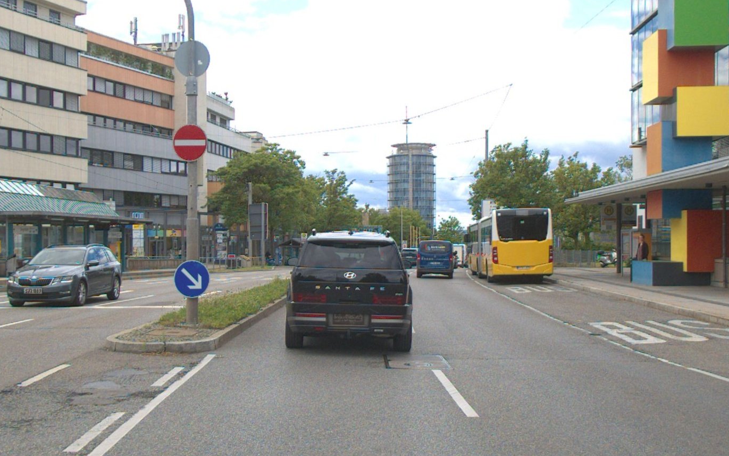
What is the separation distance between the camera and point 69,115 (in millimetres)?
75378

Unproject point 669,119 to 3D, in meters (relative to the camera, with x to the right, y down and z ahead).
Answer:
(10.68, -3.62, 30.65)

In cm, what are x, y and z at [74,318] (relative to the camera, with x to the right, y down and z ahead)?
(-598, 178, 1747)

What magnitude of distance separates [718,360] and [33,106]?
6852 centimetres

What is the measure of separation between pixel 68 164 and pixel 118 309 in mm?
60048

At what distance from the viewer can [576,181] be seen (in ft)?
216

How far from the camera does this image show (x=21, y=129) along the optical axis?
229ft

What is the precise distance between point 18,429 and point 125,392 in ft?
5.78

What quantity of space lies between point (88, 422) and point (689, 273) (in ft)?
87.0

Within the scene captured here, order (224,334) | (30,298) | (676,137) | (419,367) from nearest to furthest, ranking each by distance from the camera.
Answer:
(419,367) → (224,334) → (30,298) → (676,137)

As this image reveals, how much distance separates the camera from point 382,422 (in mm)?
7558

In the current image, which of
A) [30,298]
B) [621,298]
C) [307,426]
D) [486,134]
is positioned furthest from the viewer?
[486,134]

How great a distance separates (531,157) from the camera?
54809mm

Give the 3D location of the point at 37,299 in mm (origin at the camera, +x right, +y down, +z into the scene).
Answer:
(-7749, 1626, 20016)

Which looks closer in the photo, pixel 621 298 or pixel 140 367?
pixel 140 367

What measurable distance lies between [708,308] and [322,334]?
11273 millimetres

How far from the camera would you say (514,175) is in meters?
55.5

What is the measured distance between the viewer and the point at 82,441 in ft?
21.4

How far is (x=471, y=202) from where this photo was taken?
75.0 meters

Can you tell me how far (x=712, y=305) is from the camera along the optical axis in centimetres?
2016

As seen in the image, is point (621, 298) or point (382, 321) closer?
point (382, 321)

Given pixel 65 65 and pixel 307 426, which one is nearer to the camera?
pixel 307 426

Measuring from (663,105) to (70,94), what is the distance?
191ft
